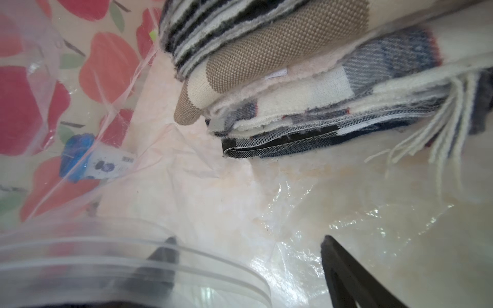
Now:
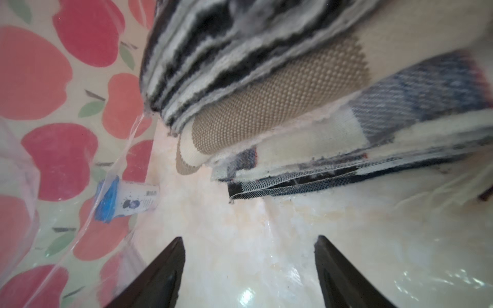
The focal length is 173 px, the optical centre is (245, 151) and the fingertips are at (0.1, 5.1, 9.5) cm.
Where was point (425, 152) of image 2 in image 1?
[391, 112]
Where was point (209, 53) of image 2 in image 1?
out of view
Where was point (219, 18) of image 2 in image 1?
out of view
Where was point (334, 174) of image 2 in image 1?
[320, 131]
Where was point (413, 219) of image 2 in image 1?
[376, 170]
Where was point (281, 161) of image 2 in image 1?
[281, 110]
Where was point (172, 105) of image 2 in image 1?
[193, 38]
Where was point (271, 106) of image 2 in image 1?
[290, 38]
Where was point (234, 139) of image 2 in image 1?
[249, 71]
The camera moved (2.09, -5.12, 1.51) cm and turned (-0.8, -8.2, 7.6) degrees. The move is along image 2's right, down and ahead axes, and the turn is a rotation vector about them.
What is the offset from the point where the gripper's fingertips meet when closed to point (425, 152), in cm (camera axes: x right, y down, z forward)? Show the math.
Same point in image 1: (391, 112)
Lens distortion: small
Without the rotation = (391, 112) rotated by (0.8, 8.2, -7.6) degrees = (432, 80)
Shift in y = 80 - 152 = -72 px
Pixels from centre = 80 - 151 = -71 px
Depth = (focal length × move down - pixels from centre × move ahead) / shift = (173 × (-5.12) - (-71) × 1.51) / (-72) = (-885.76 - (-107.21)) / (-72) = -778.55 / (-72) = 10.8 cm
Right of the camera = (x - centre x) × depth / focal length = (425 - 245) × 10.8 / 173 = 11.2 cm
Down from the camera = (y - centre y) × depth / focal length = (152 - 151) × 10.8 / 173 = 0.1 cm
From the fingertips = (right, down, depth) - fingertips = (11.2, 0.1, 10.8) - (0.1, 5.1, 9.5) = (11.1, -5.0, 1.3) cm
Between the fingers? no
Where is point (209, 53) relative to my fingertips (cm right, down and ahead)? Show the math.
Same point in image 1: out of view, so can't triangulate
Estimated depth ≈ 8.4 cm
Right of the camera ≈ -1.7 cm
Down from the camera ≈ -4.4 cm
From the fingertips = (right, down, depth) - fingertips = (-1.7, -4.4, 8.4) - (0.1, 5.1, 9.5) = (-1.8, -9.5, -1.1) cm
Between the fingers? no
